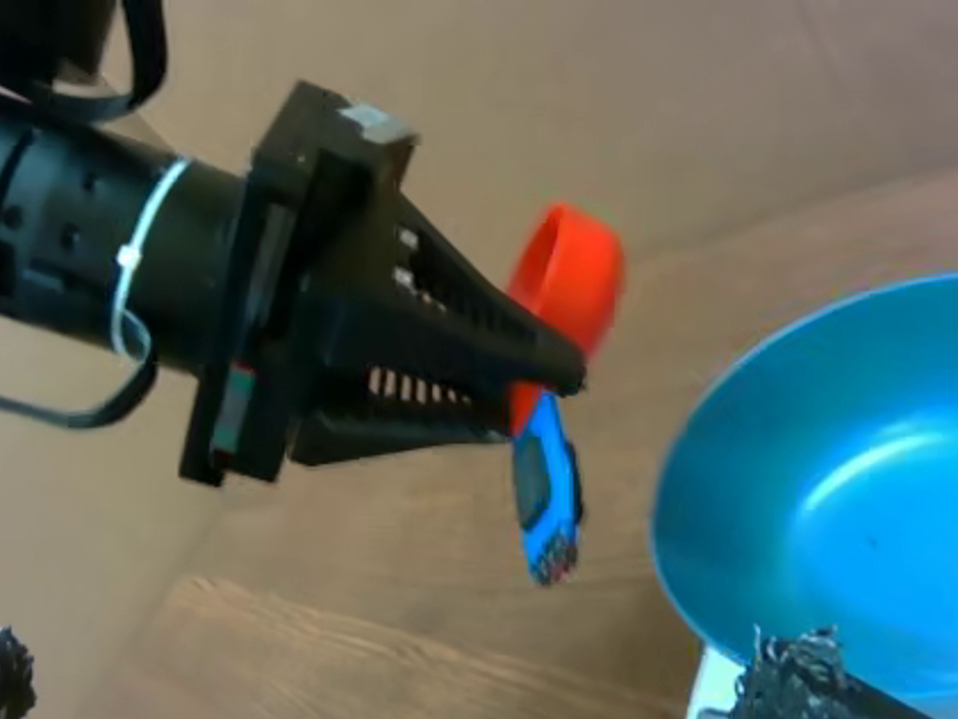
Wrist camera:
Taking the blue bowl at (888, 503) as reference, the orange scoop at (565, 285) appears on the left side in the photo.
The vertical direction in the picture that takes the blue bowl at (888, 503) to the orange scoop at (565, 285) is up.
